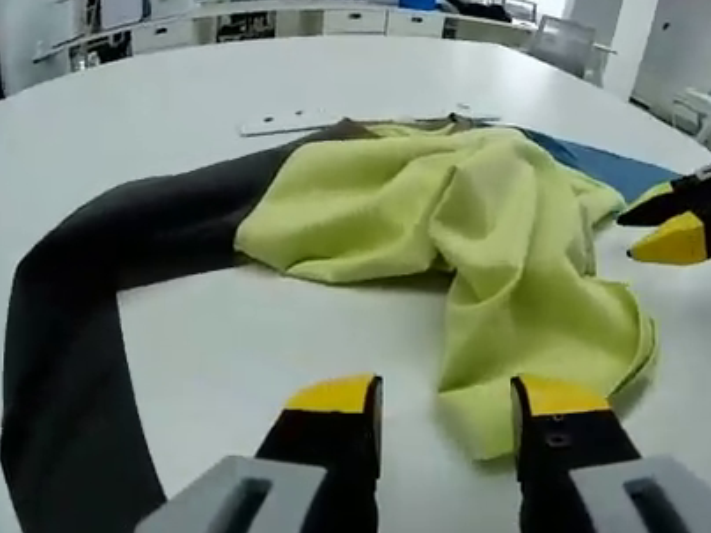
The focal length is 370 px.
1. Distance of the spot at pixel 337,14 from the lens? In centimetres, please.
181.3 centimetres
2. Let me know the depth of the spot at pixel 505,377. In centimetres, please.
13.2 centimetres
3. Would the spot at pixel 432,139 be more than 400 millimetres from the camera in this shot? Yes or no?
no
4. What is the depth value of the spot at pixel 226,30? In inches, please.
147.5 inches
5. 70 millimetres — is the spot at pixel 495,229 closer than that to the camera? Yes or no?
no
